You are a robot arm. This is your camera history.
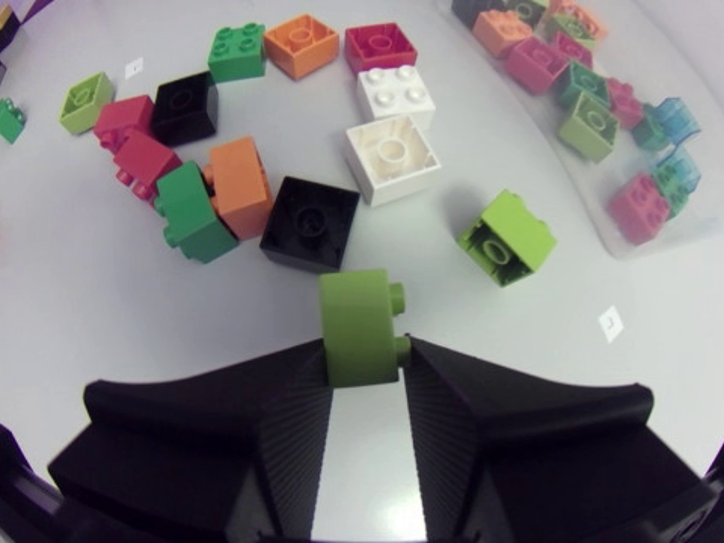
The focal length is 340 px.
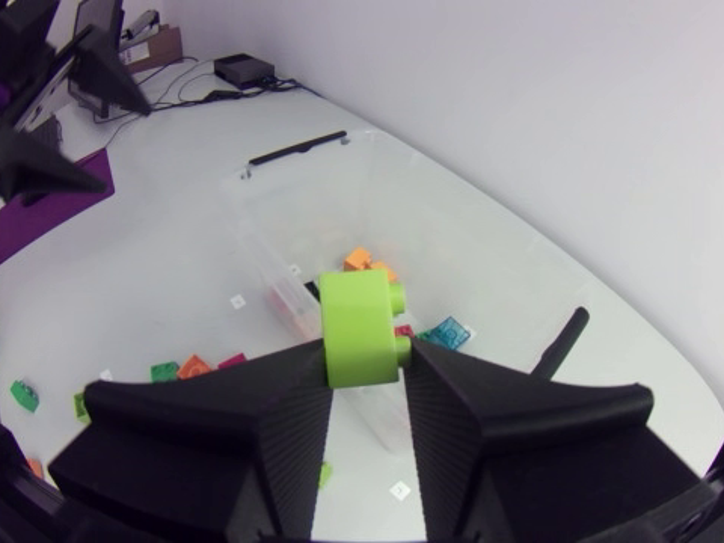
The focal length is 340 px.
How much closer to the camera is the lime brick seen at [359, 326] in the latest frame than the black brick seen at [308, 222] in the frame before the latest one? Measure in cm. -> 4.5 cm.
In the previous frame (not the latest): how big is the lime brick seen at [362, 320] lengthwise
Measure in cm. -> 3.1 cm.
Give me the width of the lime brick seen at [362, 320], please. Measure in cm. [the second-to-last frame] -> 1.9 cm.
